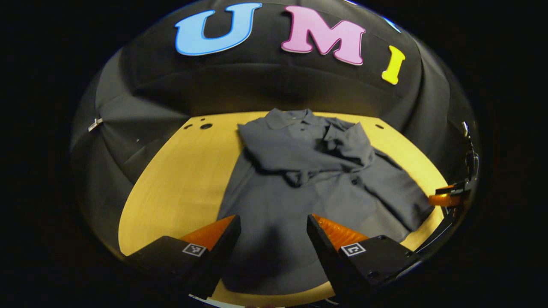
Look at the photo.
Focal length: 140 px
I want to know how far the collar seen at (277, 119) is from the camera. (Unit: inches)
Close to 20.1 inches.
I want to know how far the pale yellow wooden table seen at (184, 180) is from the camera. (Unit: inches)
Close to 10.4 inches.
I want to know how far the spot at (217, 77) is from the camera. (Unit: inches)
Close to 16.4 inches.
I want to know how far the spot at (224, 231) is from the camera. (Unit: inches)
Close to 3.8 inches.
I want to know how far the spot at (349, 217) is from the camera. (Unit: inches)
Close to 7.4 inches.
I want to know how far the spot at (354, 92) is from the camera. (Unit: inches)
Close to 20.0 inches.
